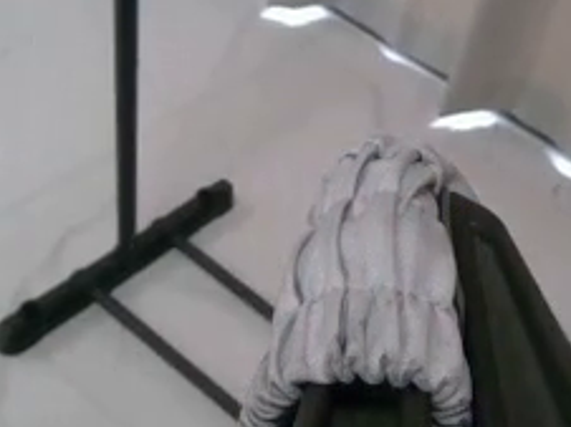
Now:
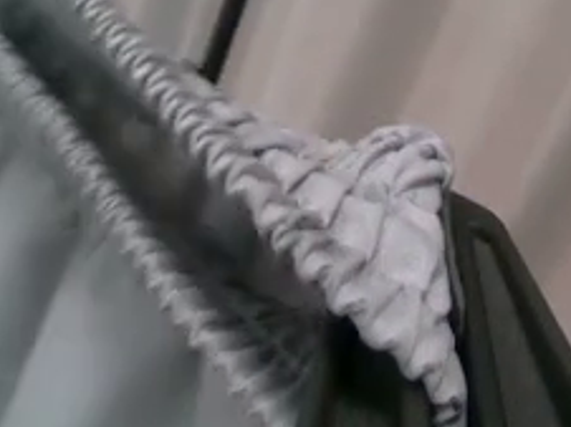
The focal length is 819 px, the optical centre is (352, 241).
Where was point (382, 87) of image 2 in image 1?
out of view
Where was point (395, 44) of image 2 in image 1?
out of view
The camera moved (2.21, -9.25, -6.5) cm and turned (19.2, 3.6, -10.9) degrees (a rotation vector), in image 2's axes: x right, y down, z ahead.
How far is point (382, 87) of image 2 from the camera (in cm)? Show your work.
Match in image 1: out of view, so can't triangulate
Depth by eye ≈ 148.6 cm
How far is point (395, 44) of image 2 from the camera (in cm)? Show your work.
Match in image 1: out of view, so can't triangulate
Depth by eye ≈ 144.9 cm
